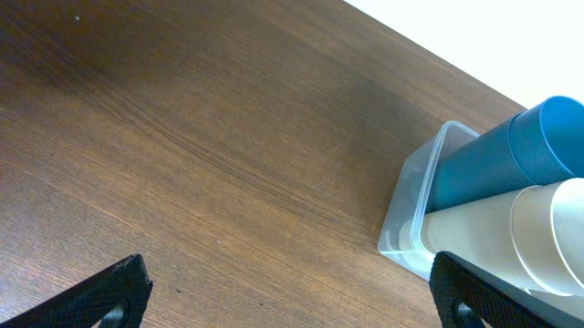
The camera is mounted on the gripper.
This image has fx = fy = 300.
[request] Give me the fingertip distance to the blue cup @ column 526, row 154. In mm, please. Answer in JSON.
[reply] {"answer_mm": 277}
